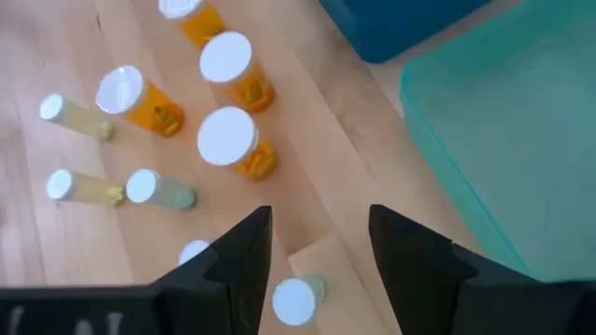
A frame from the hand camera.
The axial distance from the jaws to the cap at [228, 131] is one hundred six millimetres.
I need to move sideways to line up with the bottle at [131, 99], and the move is one hundred forty-four millimetres left.
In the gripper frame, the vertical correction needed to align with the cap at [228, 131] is seven millimetres up.
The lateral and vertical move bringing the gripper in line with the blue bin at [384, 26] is fifty-one millimetres right and seventy-five millimetres up.
